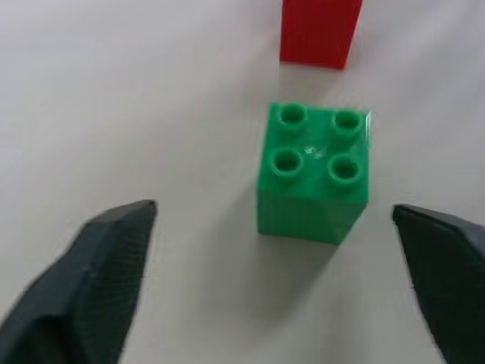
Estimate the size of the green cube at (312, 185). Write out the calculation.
True span ≈ 4.7 cm
Edge pixels: (307, 239), (321, 107)
Span in the image = √((321 - 307)² + (239 - 107)²) = 133 px
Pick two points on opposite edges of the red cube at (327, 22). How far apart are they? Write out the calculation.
True span ≈ 3.4 cm
Edge pixels: (281, 20), (356, 24)
Span in the image = √((356 - 281)² + (24 - 20)²) = 75 px
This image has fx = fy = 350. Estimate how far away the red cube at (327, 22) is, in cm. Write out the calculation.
Distance = focal length × true span / span in the image = 350 × 3.4 / 75 = 15.9 cm
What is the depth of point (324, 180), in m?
0.104
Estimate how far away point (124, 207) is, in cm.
9.2
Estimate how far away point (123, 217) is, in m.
0.078
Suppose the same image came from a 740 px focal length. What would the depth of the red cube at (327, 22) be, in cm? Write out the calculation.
Distance = focal length × true span / span in the image = 740 × 3.4 / 75 = 33.5 cm
